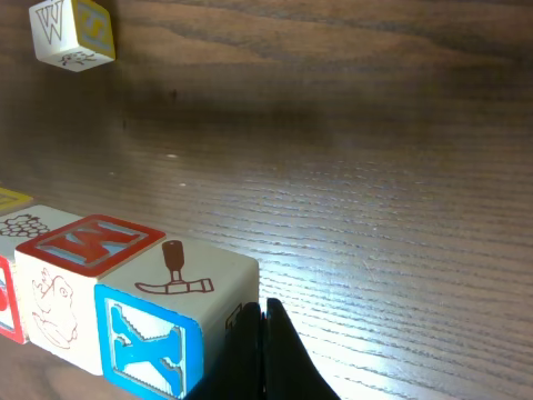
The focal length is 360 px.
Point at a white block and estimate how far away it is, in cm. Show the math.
Position in the image: (71, 28)
Opposite edges: (34, 40), (110, 28)
Span in pixels = √((110 - 34)² + (40 - 28)²) = 77 px
Physical span ≈ 4.0 cm
Distance from the camera = focal length × physical span / span in pixels = 360 × 4.0 / 77 = 18.7 cm
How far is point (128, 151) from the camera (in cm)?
21.7
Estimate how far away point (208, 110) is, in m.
0.197
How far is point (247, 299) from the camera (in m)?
0.091
